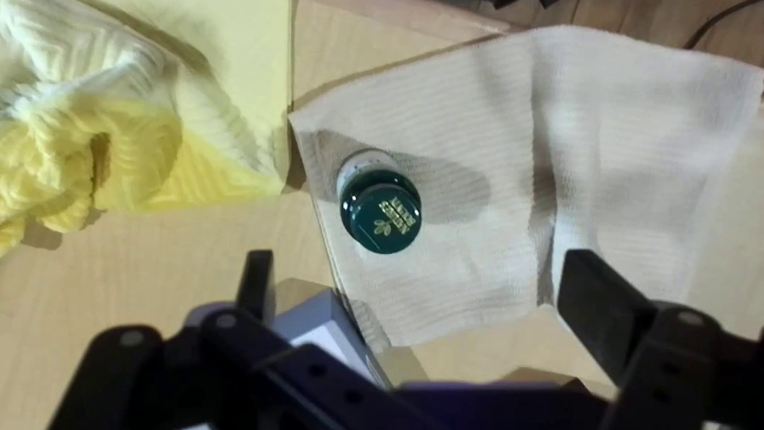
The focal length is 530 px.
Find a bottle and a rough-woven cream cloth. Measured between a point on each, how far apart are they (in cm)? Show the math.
Bottle: pixel (377, 193), depth ≈ 29.4 cm
Rough-woven cream cloth: pixel (560, 131), depth ≈ 37.0 cm
Difference in the image plane ≈ 14.3 cm
Depth difference = 37.0 − 29.4 = 7.6 cm
Distance = √(difference in the image plane² + depth difference²) = √(14.3² + 7.6²) = 16.2 cm
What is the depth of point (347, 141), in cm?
38.8
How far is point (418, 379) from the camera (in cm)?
45.7
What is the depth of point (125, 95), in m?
0.320
